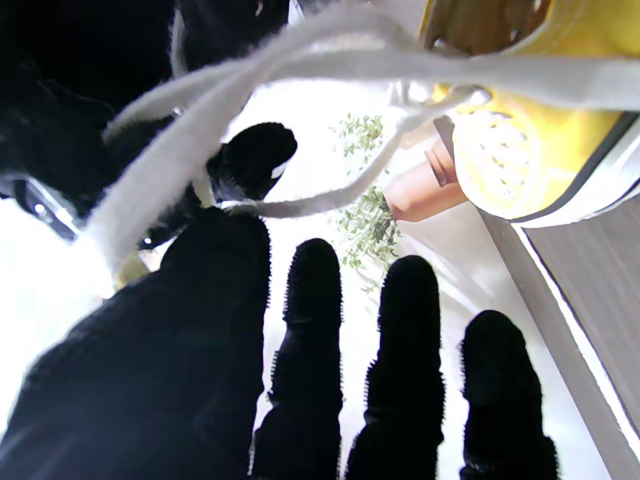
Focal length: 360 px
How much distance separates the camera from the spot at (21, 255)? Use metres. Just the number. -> 0.742
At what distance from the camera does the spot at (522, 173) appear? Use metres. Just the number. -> 0.145
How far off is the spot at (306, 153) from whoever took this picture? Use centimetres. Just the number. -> 61.8
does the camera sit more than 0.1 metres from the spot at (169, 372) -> nope
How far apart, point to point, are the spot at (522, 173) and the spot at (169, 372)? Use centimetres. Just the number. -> 14.3
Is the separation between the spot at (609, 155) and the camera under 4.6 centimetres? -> nope
